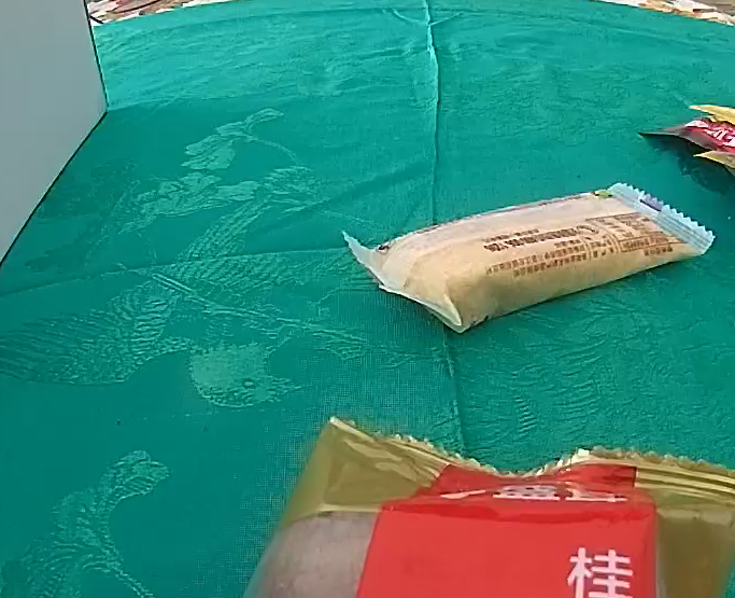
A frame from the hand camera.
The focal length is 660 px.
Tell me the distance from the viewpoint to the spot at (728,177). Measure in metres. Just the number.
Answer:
0.247
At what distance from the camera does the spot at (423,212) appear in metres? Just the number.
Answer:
0.217
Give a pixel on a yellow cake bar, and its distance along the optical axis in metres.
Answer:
(527,260), 0.167 m
